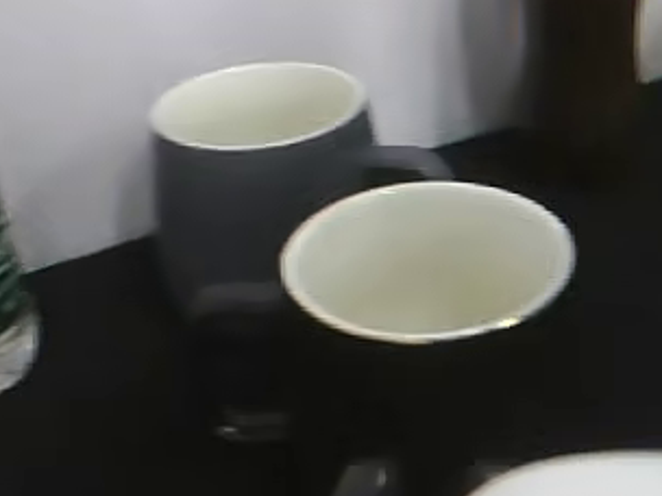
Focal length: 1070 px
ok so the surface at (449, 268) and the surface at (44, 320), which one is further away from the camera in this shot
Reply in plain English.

Of the surface at (449, 268) and the surface at (44, 320), the one farther from the camera is the surface at (44, 320).

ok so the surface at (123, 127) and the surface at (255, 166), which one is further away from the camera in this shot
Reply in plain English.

Of the surface at (123, 127) and the surface at (255, 166), the one farther from the camera is the surface at (123, 127).

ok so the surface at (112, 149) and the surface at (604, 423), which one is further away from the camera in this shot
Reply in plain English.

Of the surface at (112, 149) and the surface at (604, 423), the one farther from the camera is the surface at (112, 149).

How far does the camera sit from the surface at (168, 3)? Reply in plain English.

The distance between the camera and the surface at (168, 3) comes out to 452 mm.

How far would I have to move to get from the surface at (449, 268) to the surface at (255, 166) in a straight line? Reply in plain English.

Measured point to point, the surface at (449, 268) and the surface at (255, 166) are 84 mm apart.

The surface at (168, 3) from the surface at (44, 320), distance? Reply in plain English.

The straight-line distance between the surface at (168, 3) and the surface at (44, 320) is 139 mm.

